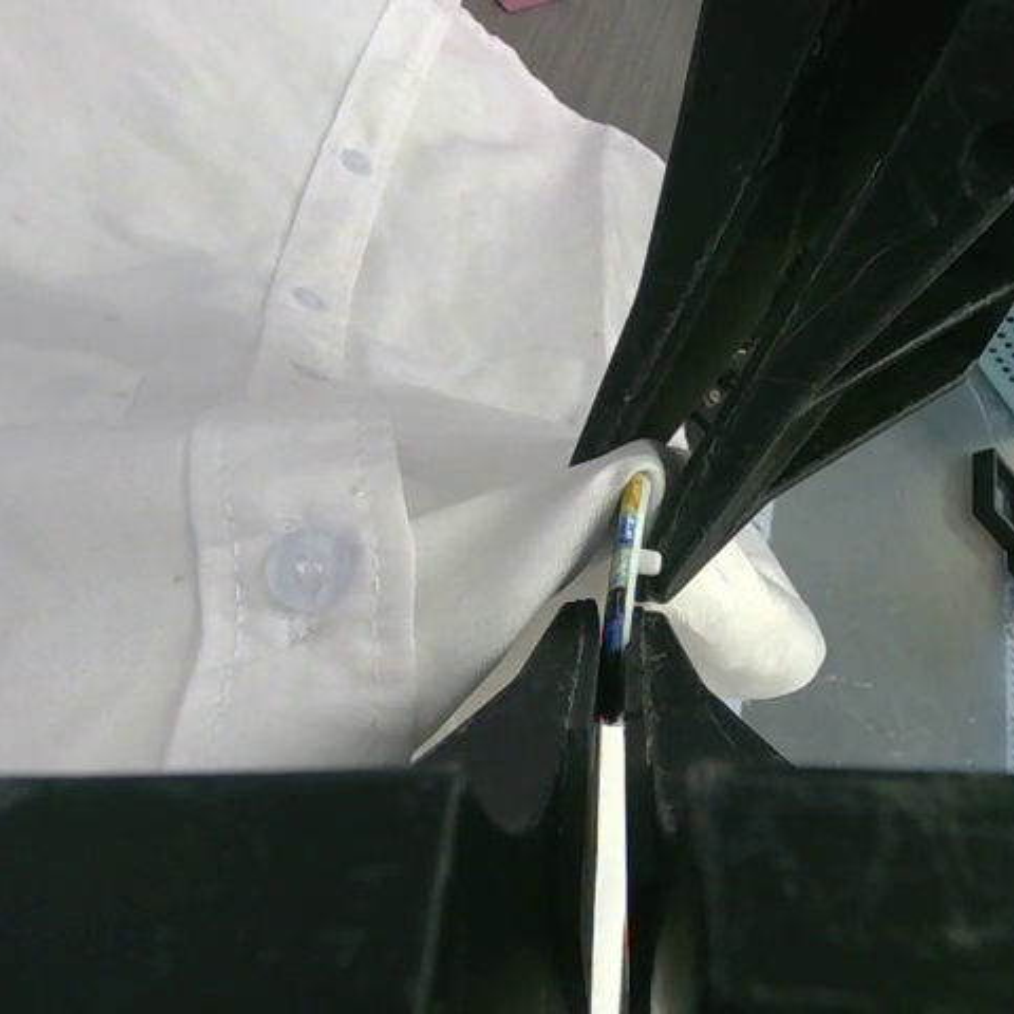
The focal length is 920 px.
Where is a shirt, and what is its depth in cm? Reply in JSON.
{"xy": [184, 263], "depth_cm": 32.9}
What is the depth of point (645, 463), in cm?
14.2
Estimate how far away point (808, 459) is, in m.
0.166
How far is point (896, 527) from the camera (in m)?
0.700
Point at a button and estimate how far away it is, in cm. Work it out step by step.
Location: (309, 569)
Edges: (294, 611), (321, 531)
Size in the image = √((321 - 294)² + (611 - 531)²) = 84 px
Physical size ≈ 1.3 cm
Depth = focal length × physical size / size in the image = 920 × 1.3 / 84 = 14.2 cm
